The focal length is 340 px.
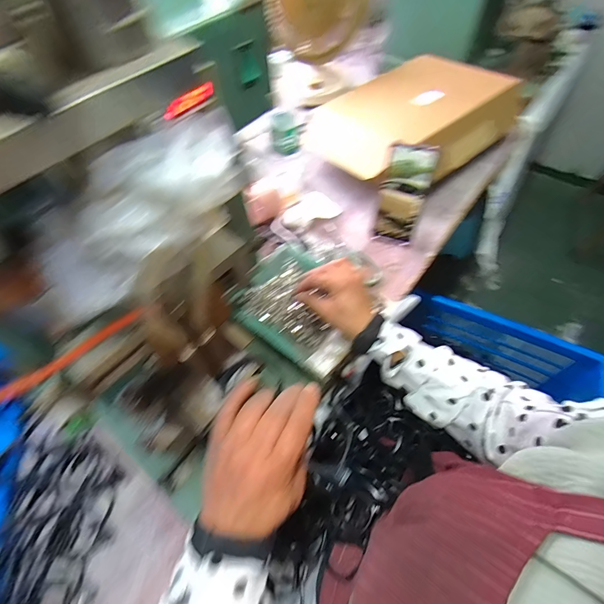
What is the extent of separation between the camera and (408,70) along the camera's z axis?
2.957 ft

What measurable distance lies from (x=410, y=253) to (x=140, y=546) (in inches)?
22.77

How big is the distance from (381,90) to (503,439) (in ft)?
3.289

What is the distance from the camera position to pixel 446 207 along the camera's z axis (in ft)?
2.267

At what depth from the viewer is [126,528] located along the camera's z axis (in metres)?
0.401

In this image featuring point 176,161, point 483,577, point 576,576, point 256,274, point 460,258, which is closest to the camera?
point 176,161

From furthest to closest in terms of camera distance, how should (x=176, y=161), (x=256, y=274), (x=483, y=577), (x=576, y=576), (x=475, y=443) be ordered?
1. (x=256, y=274)
2. (x=475, y=443)
3. (x=483, y=577)
4. (x=576, y=576)
5. (x=176, y=161)

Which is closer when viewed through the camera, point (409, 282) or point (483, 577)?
point (483, 577)

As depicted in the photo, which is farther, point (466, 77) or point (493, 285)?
point (493, 285)

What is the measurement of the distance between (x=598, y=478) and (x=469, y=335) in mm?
890

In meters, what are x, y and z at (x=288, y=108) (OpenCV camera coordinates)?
(-0.037, -0.545, 0.957)

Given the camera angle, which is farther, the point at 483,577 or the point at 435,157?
the point at 435,157

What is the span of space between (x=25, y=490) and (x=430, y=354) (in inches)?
20.13

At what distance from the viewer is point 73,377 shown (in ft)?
0.693

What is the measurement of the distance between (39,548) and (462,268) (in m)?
1.561

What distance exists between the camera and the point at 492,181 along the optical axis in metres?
0.835

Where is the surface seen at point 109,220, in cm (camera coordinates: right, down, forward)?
(-7.4, -3.1, 13.2)

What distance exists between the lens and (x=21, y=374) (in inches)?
7.52

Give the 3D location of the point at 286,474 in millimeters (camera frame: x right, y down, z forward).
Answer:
(-11, 126, 250)

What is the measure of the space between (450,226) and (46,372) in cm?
66.9

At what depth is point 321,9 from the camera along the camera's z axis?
2.744 ft

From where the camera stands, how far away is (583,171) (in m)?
1.920

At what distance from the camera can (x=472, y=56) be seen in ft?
3.375
